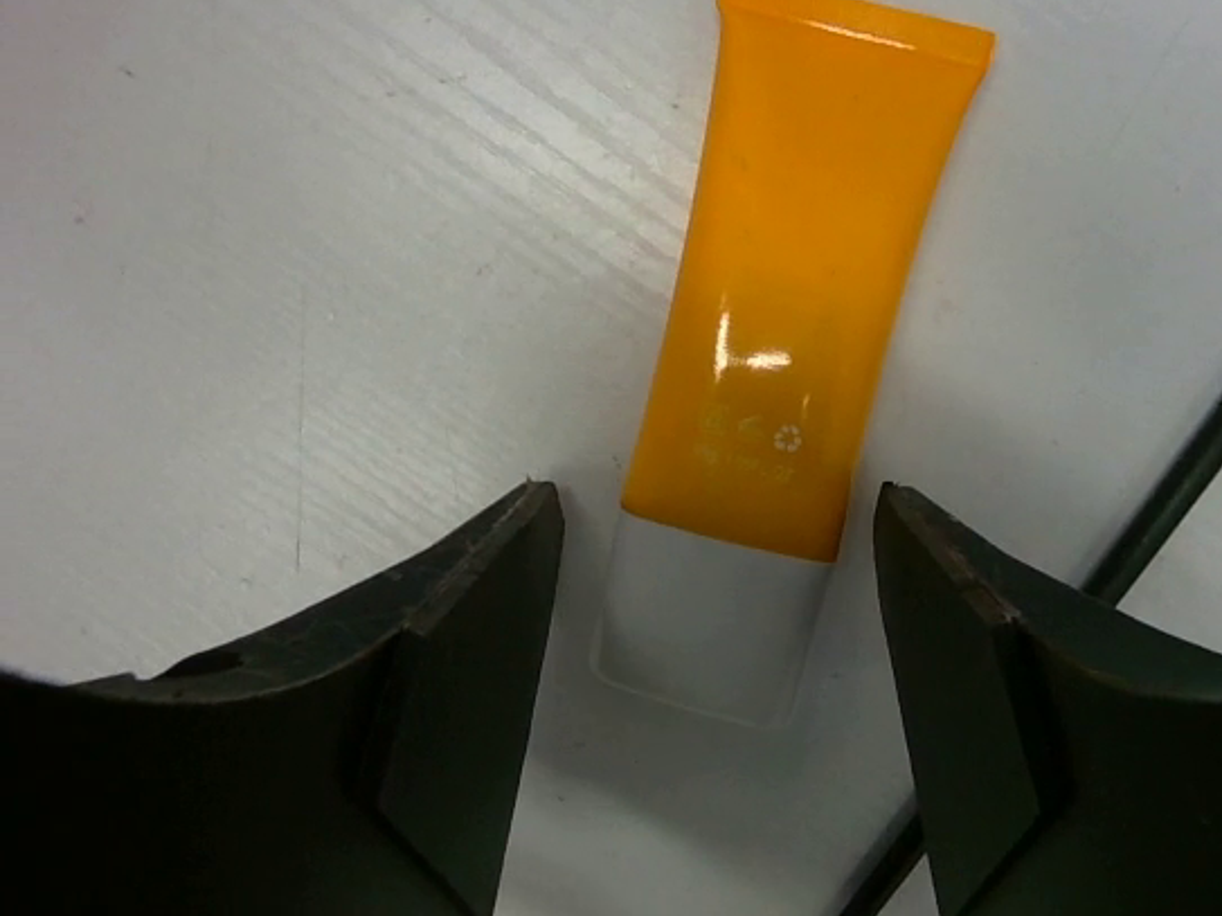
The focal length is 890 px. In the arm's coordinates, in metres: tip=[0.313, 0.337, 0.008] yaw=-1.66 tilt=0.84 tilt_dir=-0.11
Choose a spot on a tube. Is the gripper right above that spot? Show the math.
Tube: pixel (842, 95)
Spot straight below the gripper: (712, 503)
Gap right in the picture ~ 0.020 m
Gap up in the picture ~ 0.065 m
Picture right, in the arm's axes = (cos(yaw), sin(yaw)) = (cos(-1.66), sin(-1.66)) = (-0.089, -0.996)
Picture up, in the arm's axes = (-sin(yaw), cos(yaw)) = (0.996, -0.089)
Move = gap right * picture right + gap up * picture up = 0.020 * (-0.089, -0.996) + 0.065 * (0.996, -0.089) = (0.063, -0.026) m
New position = tip + move = (0.313, 0.337) + (0.063, -0.026) = (0.376, 0.311) m
Distance to move = sqrt(0.063**2 + (-0.026)**2) = 0.068 m
Lined up (within 0.02 m)? 0.068 >= 0.02, so no
